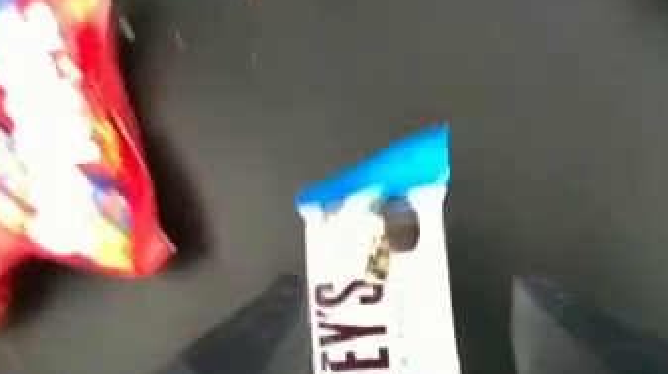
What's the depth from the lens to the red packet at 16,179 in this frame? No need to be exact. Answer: The camera is 12cm from the red packet at 16,179.
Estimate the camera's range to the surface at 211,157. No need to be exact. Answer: It's 15cm away.
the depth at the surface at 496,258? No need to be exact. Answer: It's about 14cm away.
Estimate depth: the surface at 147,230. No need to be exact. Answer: I'd estimate 13cm.
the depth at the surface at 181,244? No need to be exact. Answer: Estimated at 15cm.
